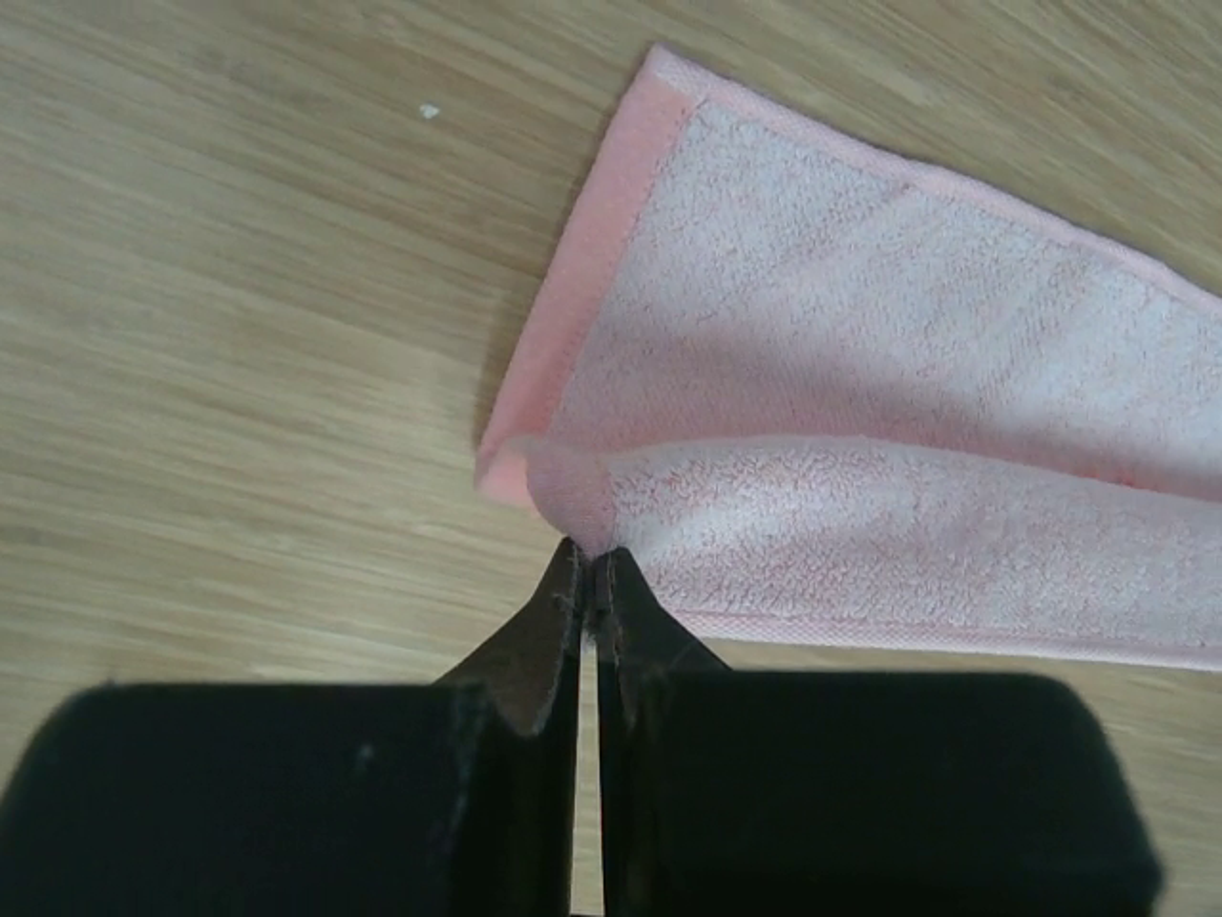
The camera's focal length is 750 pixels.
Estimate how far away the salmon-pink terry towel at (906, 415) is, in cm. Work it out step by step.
Real size ≈ 13.6 cm
Edges: (811, 642), (1000, 193)
Apparent size = √((1000 - 811)² + (642 - 193)²) = 487 px
Depth = focal length × real size / apparent size = 750 × 13.6 / 487 = 20.9 cm
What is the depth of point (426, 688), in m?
0.034
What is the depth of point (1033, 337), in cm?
22.9
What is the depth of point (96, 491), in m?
0.203
